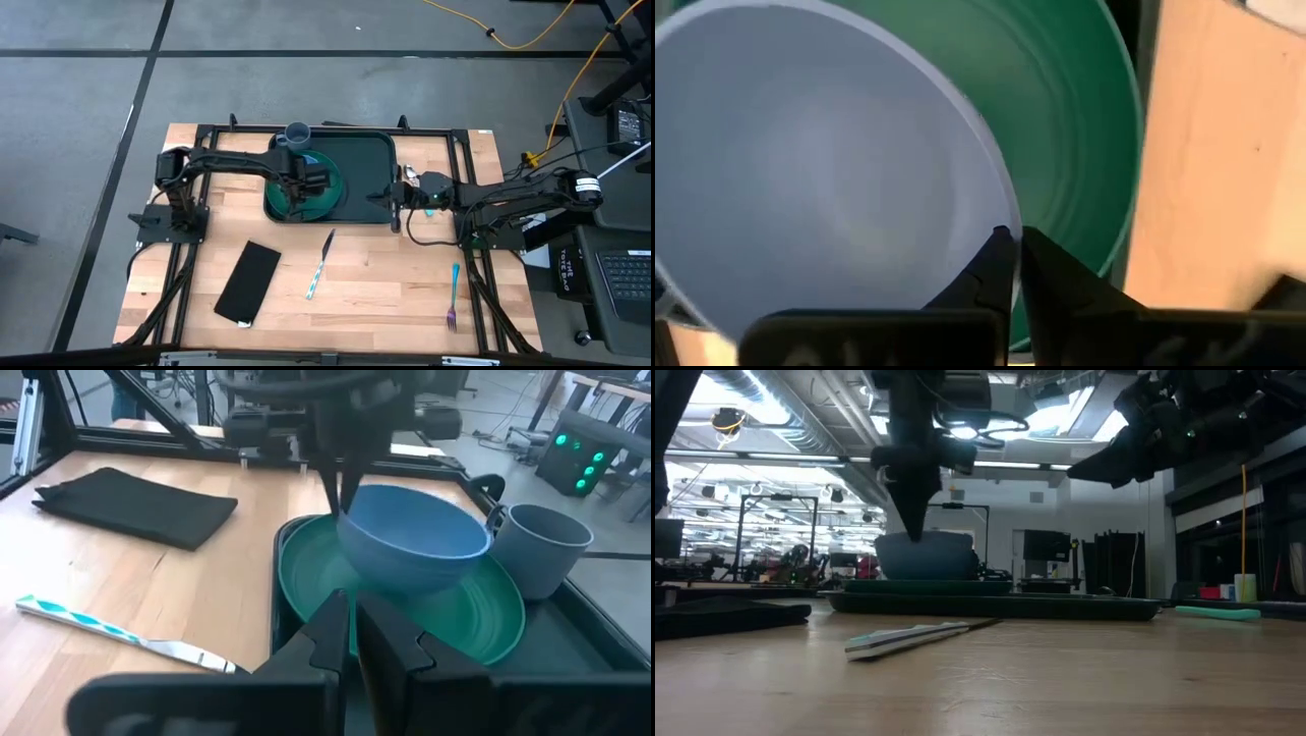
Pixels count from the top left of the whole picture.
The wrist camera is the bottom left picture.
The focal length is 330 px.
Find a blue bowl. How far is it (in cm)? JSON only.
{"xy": [412, 538], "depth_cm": 38.8}
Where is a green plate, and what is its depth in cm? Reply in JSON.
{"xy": [478, 624], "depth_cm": 32.9}
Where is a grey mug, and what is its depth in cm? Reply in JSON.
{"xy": [545, 548], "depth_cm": 33.9}
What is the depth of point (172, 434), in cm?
56.3
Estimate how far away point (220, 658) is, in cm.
27.7
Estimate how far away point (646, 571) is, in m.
2.180
